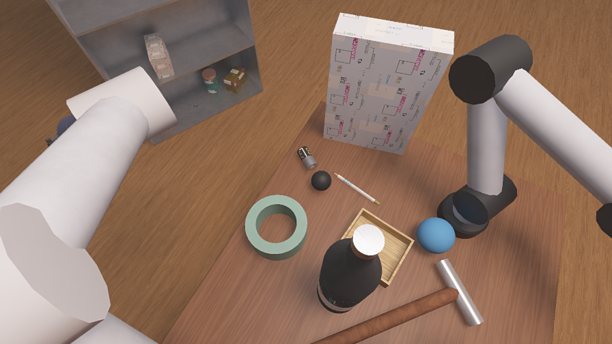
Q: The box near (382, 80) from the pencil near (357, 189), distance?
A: 9.0 inches
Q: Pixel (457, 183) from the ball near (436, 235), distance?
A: 7.1 inches
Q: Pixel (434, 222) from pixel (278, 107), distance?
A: 48.5 inches
